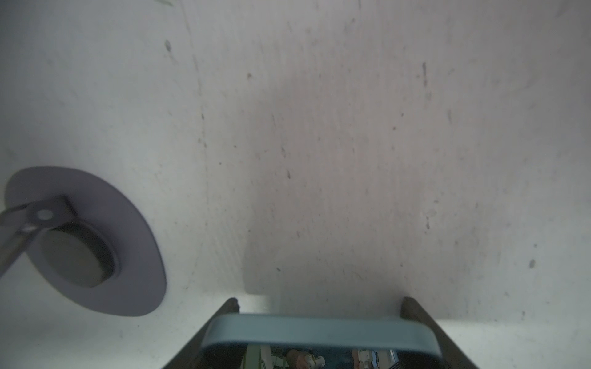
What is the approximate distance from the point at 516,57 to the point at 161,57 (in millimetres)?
113

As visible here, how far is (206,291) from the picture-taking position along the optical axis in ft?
0.344

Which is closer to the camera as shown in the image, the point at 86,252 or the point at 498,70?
the point at 498,70

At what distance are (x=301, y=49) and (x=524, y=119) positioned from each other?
0.243 ft

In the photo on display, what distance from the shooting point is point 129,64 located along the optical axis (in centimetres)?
7.3

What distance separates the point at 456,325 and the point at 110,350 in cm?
20.1

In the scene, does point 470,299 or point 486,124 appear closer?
point 486,124

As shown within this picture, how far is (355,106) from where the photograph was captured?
70 mm

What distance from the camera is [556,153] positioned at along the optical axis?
0.068 meters

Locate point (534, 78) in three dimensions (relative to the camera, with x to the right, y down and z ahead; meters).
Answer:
(0.066, -0.034, 0.062)

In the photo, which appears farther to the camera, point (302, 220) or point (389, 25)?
point (302, 220)

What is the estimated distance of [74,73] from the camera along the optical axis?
0.248 ft

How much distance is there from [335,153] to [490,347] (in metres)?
0.113

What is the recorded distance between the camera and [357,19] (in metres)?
0.062

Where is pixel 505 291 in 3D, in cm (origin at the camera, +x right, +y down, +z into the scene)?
(7.9, 3.8, 8.6)

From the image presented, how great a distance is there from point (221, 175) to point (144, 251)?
0.192ft

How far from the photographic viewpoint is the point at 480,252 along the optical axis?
0.082 m

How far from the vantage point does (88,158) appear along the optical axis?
8.6 cm

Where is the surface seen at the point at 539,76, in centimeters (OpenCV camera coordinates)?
(6.7, -3.4, 6.2)

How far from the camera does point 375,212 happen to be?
8.1 cm

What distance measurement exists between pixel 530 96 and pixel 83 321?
23.7 cm
